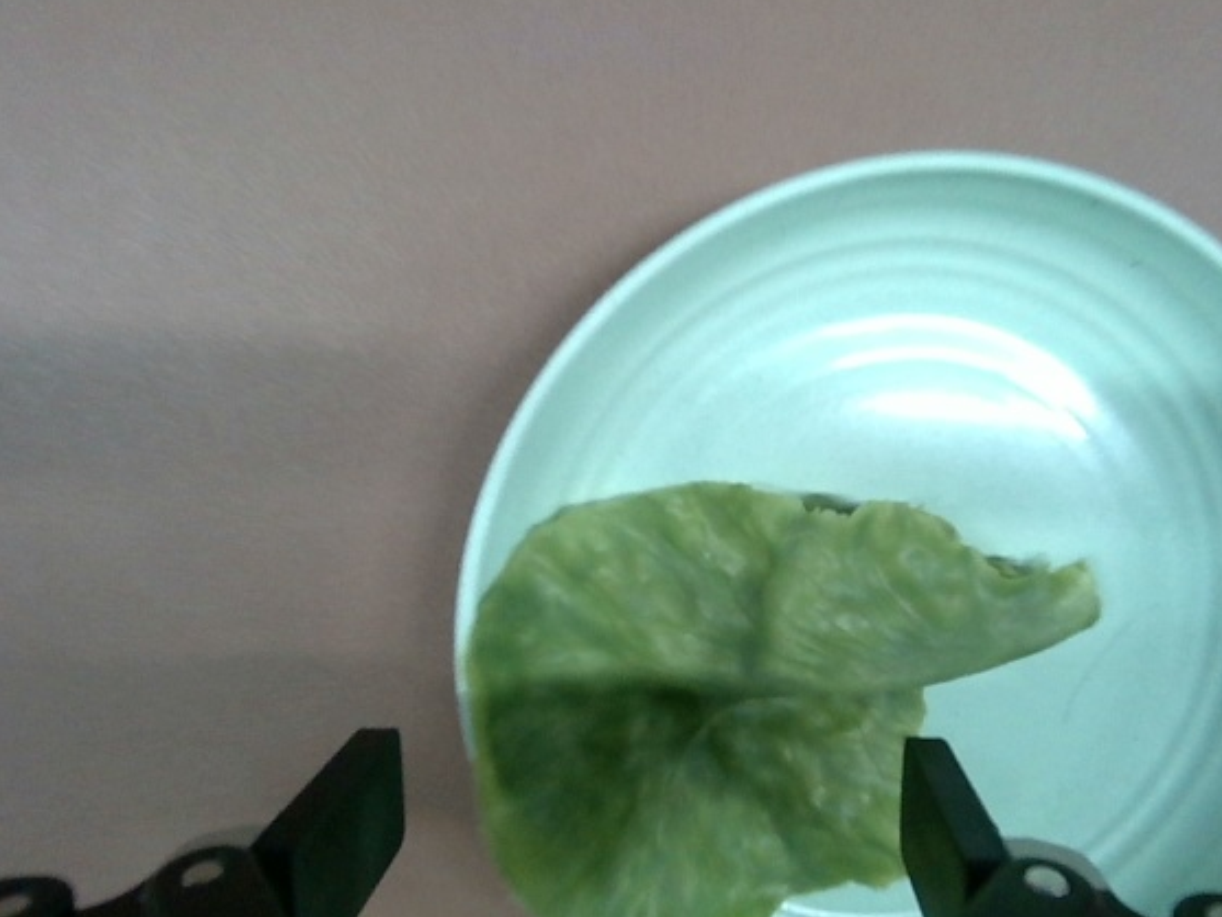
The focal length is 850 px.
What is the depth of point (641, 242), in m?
0.196
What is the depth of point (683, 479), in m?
0.198
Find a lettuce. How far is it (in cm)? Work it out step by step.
Location: (722, 733)
Opposite edges: (782, 492), (782, 902)
Apparent size = 902 - 492 = 410 px
Actual size ≈ 9.4 cm
Distance = focal length × actual size / apparent size = 850 × 9.4 / 410 = 19.5 cm
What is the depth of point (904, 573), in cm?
18.2
